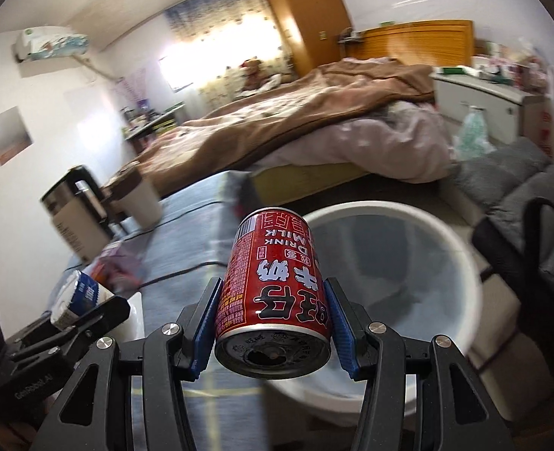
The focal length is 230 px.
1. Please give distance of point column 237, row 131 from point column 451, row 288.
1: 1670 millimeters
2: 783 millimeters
2
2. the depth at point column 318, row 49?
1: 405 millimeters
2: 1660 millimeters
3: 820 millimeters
2
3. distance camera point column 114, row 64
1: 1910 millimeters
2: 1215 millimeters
1
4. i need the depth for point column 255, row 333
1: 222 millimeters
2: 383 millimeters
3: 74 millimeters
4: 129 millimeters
3
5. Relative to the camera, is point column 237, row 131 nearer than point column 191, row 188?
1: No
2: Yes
1
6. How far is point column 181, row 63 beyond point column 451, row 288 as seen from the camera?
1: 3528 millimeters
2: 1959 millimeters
2
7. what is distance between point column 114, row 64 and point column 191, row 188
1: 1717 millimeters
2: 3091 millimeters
2
